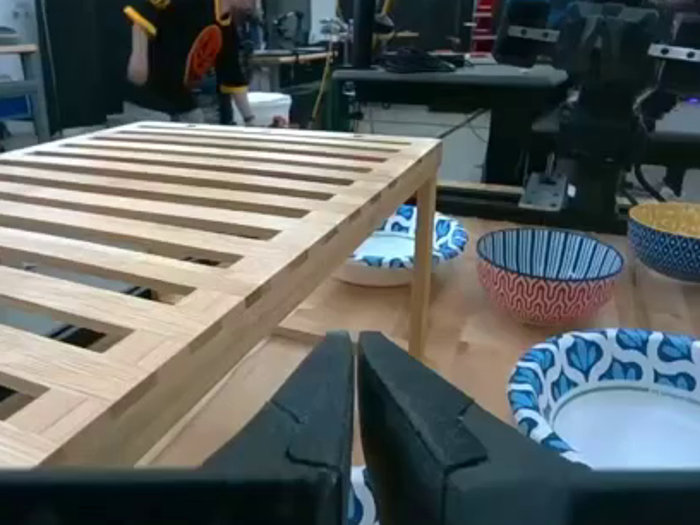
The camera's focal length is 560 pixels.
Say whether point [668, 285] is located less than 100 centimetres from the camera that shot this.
Yes.
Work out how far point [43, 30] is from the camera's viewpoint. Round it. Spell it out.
Four hundred forty-six centimetres.
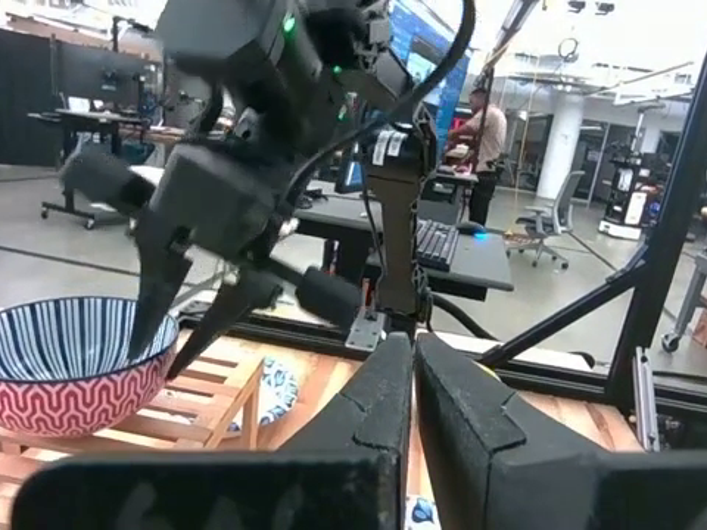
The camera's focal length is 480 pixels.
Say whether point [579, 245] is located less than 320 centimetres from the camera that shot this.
No.
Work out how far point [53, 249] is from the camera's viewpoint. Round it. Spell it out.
Three hundred thirty-seven centimetres.
